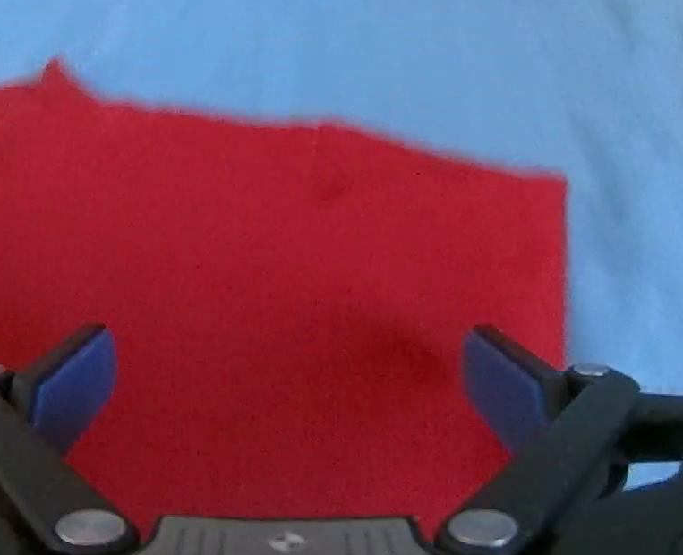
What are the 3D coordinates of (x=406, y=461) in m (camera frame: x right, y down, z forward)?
(0.015, 0.042, 0.148)

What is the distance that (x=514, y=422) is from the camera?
0.108 m

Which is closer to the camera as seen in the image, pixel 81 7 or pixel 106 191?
pixel 106 191

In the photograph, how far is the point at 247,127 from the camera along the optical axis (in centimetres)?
21.9

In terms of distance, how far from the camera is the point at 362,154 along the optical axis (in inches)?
8.16

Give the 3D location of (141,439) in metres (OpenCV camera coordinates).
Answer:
(-0.047, 0.040, 0.150)

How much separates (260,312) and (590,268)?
3.59 inches

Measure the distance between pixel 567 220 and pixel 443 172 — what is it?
41mm

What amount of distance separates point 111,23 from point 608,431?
0.901 ft

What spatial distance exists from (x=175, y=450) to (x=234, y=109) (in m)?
0.128

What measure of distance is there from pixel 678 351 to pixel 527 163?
7.8 cm

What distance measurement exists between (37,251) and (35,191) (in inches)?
1.12

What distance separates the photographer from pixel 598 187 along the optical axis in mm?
195

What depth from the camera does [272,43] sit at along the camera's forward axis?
25.4cm

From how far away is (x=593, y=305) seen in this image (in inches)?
6.66

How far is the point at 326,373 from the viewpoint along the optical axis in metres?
0.160

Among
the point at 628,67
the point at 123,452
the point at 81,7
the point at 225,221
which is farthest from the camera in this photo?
the point at 81,7

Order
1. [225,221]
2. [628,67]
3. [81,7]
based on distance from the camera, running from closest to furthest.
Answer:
[225,221]
[628,67]
[81,7]

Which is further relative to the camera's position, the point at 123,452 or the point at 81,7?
the point at 81,7

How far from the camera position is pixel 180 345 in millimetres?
165

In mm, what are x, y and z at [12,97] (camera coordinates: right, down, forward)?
(-135, -71, 240)

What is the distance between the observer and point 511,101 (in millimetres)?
223
